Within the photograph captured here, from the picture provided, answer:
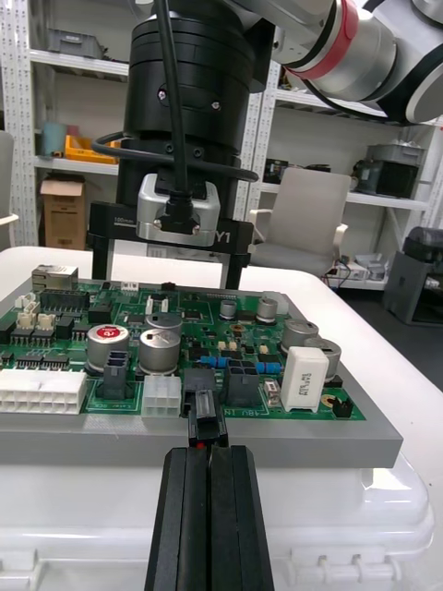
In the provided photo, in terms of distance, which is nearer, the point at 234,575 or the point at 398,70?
the point at 234,575

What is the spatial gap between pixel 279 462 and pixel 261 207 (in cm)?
248.8

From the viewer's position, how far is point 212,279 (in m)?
0.76

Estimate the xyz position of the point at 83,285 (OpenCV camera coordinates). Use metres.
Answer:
(-0.094, -0.006, 0.251)

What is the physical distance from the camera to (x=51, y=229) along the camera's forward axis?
2316mm

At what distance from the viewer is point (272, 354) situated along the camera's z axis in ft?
0.62

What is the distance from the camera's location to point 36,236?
90.29 inches

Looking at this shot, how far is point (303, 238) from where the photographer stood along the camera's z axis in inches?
82.12

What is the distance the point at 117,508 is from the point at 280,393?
0.08m

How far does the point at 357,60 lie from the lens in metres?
0.32

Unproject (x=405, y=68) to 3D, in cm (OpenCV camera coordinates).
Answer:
(17.3, -20.9, 33.2)

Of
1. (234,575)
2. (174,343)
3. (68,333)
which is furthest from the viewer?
(68,333)

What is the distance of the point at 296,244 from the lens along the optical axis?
2.10m

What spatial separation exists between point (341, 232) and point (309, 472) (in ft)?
6.69

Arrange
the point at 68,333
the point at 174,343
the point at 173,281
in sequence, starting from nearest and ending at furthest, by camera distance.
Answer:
the point at 174,343, the point at 68,333, the point at 173,281

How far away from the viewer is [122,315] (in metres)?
0.22

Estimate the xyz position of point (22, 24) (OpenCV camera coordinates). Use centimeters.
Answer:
(-104.5, -144.3, 191.2)

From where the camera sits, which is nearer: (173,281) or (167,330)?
(167,330)

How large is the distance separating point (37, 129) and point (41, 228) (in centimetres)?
60.4

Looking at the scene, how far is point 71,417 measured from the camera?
13.0cm

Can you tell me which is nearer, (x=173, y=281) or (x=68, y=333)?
(x=68, y=333)

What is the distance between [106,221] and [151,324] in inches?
3.86

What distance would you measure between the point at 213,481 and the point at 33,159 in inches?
98.05
